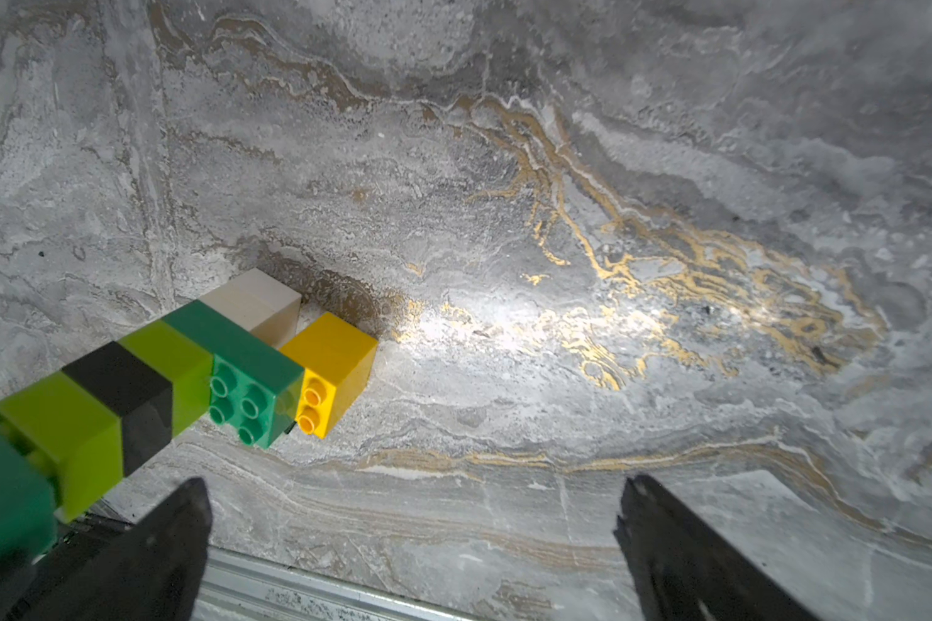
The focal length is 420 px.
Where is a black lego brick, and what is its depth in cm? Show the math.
Position in the image: (112, 373)
Opposite edges: (99, 347), (159, 449)
Size in the image = √((159 − 99)² + (449 − 347)²) = 118 px
Physical size ≈ 4.2 cm
Distance from the camera = focal length × physical size ÷ size in the image = 420 × 4.2 ÷ 118 = 14.9 cm
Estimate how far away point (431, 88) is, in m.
0.163
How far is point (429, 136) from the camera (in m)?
0.169
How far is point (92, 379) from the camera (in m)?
0.149
